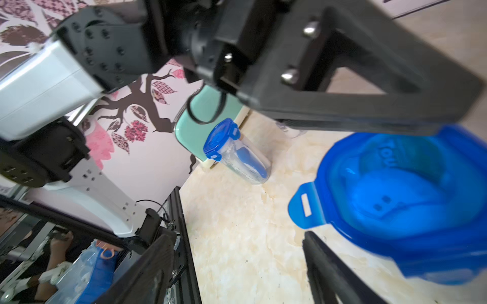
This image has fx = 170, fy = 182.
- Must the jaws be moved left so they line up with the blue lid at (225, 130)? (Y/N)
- Y
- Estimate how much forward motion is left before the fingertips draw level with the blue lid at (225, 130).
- 0.249 metres
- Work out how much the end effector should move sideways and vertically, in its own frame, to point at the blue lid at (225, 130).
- 0.025 metres to the left, 0.035 metres down
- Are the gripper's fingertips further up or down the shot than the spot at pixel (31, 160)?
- down
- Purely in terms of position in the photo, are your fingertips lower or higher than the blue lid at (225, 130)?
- lower
